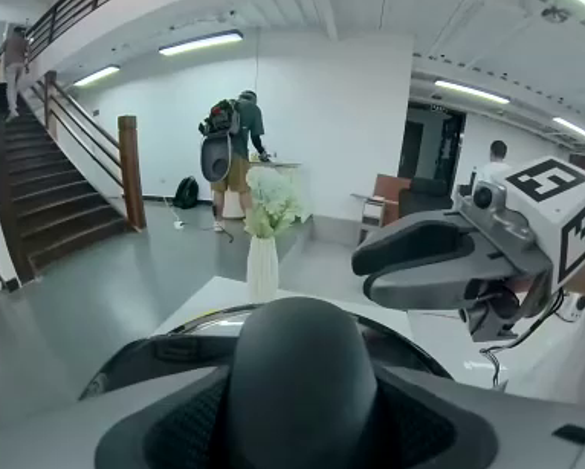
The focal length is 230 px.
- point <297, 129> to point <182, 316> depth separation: 95.6in
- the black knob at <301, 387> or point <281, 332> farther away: Point <281, 332>
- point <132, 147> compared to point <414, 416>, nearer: Point <414, 416>
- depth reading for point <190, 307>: 22.5in
